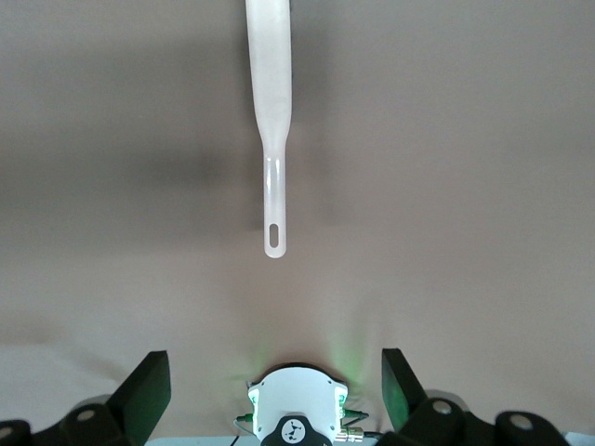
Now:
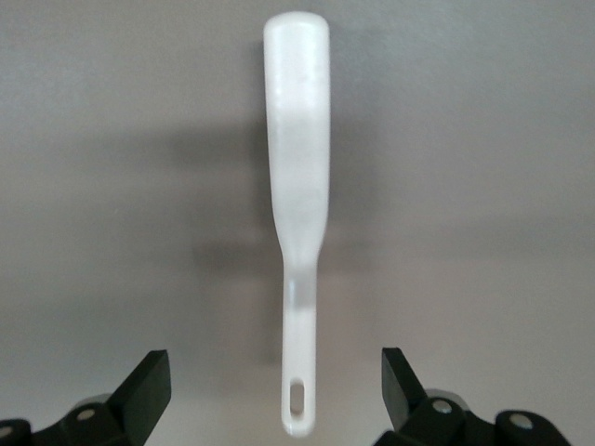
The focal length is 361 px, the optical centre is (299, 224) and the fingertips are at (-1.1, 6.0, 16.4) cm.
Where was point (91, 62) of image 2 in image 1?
out of view
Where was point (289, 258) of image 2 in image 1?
[266, 143]
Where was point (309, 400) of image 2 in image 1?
[281, 236]
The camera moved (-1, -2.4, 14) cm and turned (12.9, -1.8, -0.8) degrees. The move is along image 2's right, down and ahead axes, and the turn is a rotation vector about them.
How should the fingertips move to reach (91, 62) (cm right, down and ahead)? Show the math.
In image 1: out of view, so can't triangulate
Depth: about 25.5 cm
Right of the camera: about -14.9 cm
Down from the camera: about -11.6 cm
From the fingertips = (right, down, depth) - fingertips = (-14.9, -11.6, 25.5) - (-1.1, 6.0, 16.4) = (-13.8, -17.6, 9.1) cm
Between the fingers? no
